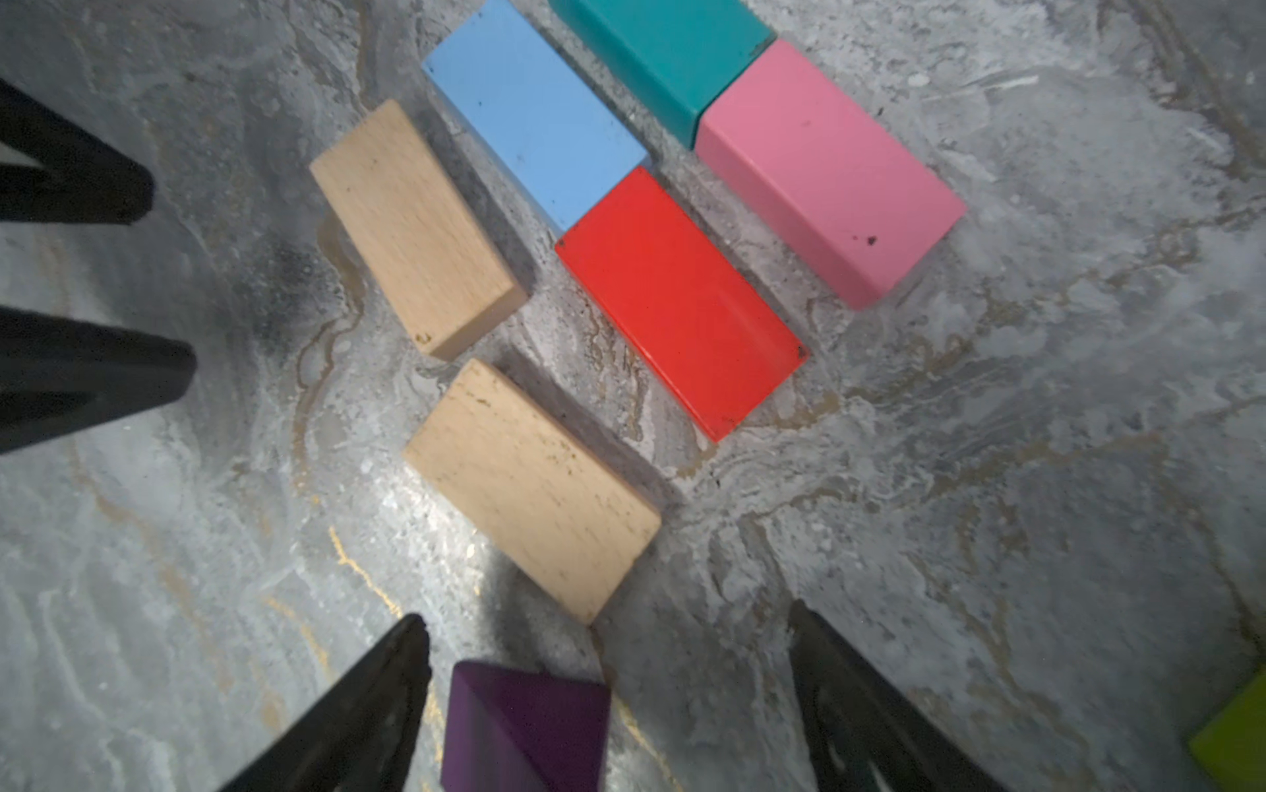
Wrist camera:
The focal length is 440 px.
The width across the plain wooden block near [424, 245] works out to 2.9 cm.
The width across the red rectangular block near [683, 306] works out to 3.0 cm.
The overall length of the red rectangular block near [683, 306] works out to 5.9 cm.
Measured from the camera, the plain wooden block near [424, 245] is 11.1 cm away.
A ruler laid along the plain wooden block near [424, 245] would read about 6.0 cm.
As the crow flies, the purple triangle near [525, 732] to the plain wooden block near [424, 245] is 10.6 cm.
